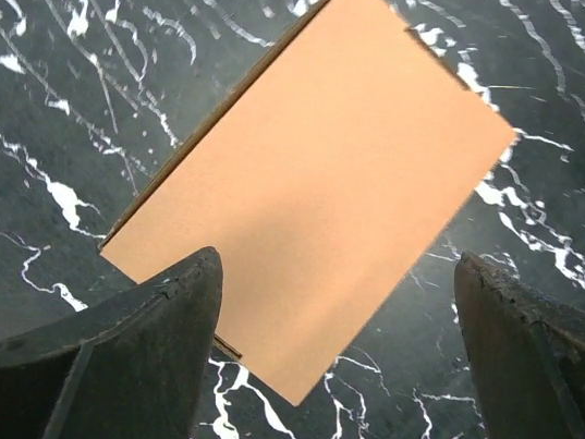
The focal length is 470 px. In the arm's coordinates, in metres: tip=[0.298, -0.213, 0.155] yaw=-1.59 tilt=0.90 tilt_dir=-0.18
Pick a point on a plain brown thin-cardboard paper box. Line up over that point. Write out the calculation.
Plain brown thin-cardboard paper box: pixel (331, 166)
Going straight down, the gripper lands at: (301, 235)
Gap right in the picture ≈ 0.015 m
Gap up in the picture ≈ 0.037 m
Picture right, in the arm's axes = (cos(yaw), sin(yaw)) = (cos(-1.59), sin(-1.59)) = (-0.019, -1.000)
Picture up, in the arm's axes = (-sin(yaw), cos(yaw)) = (1.000, -0.019)
Move = gap right × picture right + gap up × picture up = 0.015 × (-0.019, -1.000) + 0.037 × (1.000, -0.019) = (0.037, -0.016) m
Target = tip + move = (0.298, -0.213) + (0.037, -0.016) = (0.335, -0.229) m
Length of the move = √(0.037² + (-0.016)²) = 0.040 m
Lined up before the move (within 0.02 m)? 0.040 ≥ 0.02, so no
